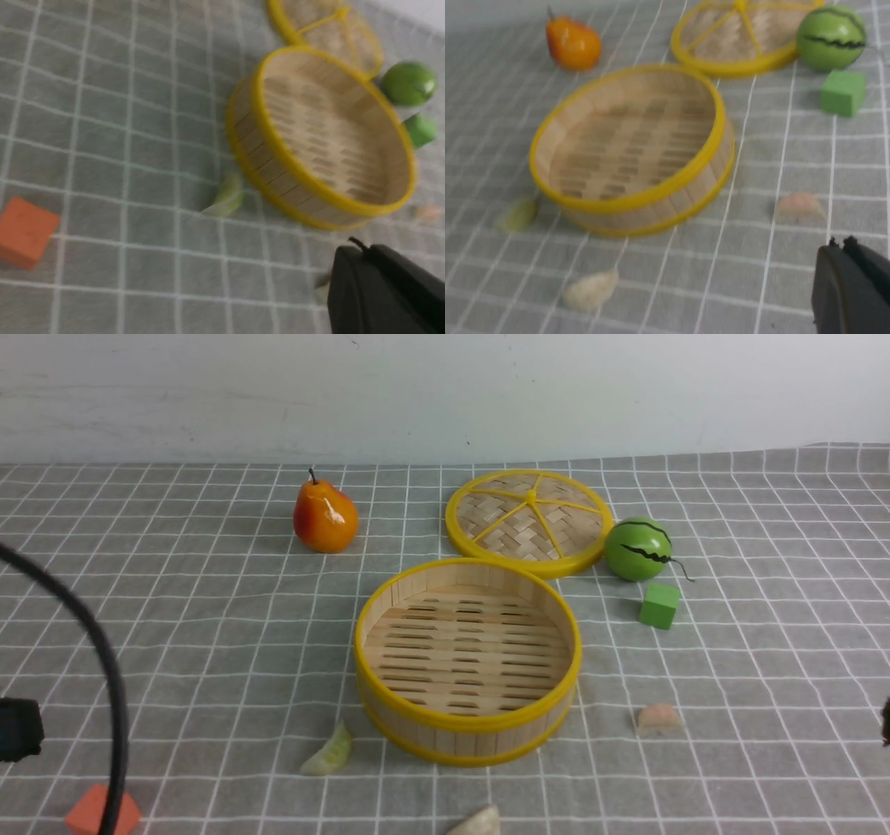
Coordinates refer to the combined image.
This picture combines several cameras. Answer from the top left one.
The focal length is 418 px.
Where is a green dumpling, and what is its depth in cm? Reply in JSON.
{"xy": [227, 197], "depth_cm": 39.4}
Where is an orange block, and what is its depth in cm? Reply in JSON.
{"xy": [22, 231], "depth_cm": 27.6}
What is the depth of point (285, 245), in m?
0.400
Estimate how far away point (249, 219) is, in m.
0.395
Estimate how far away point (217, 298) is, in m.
0.351
